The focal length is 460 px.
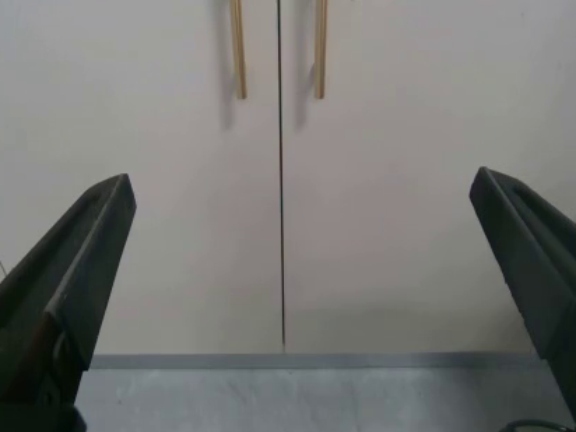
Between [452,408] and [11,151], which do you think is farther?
[452,408]

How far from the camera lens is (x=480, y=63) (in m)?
0.48

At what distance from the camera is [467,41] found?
461 mm

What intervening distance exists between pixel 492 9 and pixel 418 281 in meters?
0.38

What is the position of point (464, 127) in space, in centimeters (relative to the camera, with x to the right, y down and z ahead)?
(20.0, -10.0, 52.1)

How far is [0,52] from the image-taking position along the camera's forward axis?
1.440 ft

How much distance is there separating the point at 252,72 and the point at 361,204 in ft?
0.72

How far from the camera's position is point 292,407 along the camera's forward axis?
811 millimetres

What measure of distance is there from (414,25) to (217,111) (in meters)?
0.22

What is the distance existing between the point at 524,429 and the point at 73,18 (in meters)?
0.90

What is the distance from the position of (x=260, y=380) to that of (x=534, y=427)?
47.9 cm

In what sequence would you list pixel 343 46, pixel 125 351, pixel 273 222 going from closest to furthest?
pixel 343 46 < pixel 273 222 < pixel 125 351

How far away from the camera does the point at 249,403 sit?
0.82 metres

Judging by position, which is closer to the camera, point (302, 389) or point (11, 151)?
point (11, 151)

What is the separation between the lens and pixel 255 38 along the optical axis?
447 mm

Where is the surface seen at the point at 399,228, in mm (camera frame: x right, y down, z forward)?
(145, 17, 607)

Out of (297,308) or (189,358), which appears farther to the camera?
(189,358)

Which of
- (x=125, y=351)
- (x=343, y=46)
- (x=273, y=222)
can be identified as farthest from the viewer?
(x=125, y=351)

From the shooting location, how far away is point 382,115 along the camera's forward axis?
19.91 inches

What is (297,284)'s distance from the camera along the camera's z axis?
66.5 centimetres

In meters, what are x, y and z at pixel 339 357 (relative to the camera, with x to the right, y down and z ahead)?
(0.093, 0.265, 0.854)

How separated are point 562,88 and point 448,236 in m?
0.22

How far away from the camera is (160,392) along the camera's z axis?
32.49 inches
